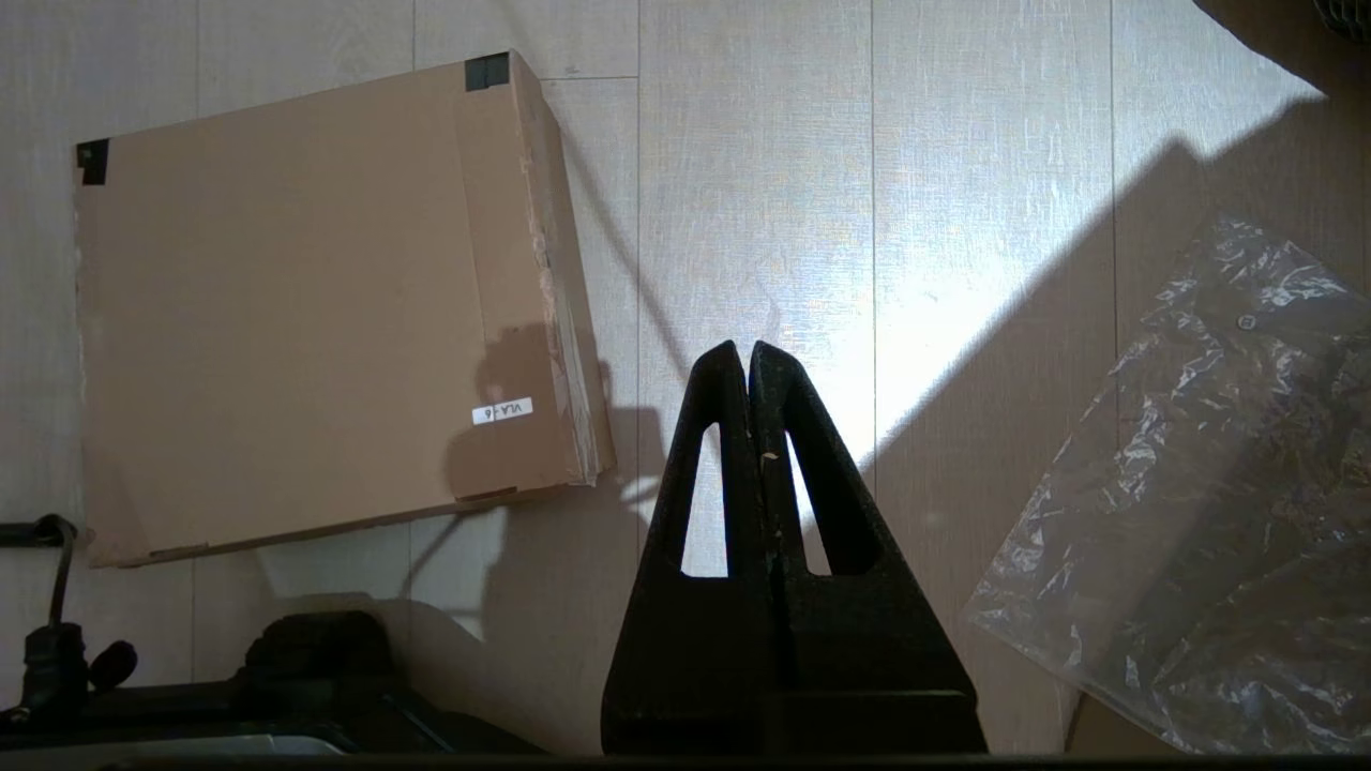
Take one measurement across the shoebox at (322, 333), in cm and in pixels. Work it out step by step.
True size: about 29.9 cm
Endpoints: (280, 101), (357, 525)
Apparent size = sqrt((357 - 280)^2 + (525 - 101)^2) = 431 px
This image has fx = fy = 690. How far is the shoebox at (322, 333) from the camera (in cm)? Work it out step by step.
Distance = focal length * true size / apparent size = 690 * 29.9 / 431 = 47.9 cm
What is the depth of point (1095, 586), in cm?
54.9
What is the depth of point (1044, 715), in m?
0.551
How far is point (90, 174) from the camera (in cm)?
48.8
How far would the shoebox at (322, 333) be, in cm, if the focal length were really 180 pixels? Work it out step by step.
Distance = focal length * true size / apparent size = 180 * 29.9 / 431 = 12.5 cm
